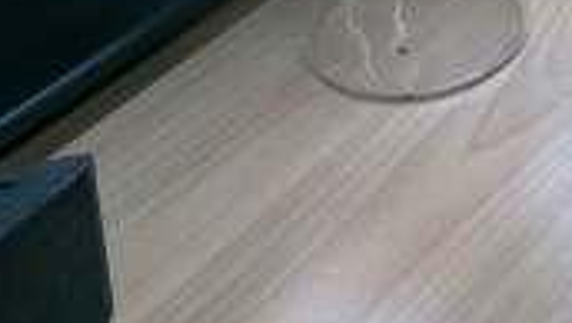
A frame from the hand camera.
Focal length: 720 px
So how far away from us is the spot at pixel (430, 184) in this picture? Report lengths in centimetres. ~16.0 cm
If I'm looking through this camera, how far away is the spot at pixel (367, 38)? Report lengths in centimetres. ~17.1 cm
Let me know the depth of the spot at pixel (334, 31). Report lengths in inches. ~6.9 in
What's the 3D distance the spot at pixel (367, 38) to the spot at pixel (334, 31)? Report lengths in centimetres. ~0.9 cm
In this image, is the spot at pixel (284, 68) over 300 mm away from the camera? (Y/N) N
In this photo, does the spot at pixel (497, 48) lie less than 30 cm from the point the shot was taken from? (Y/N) Y
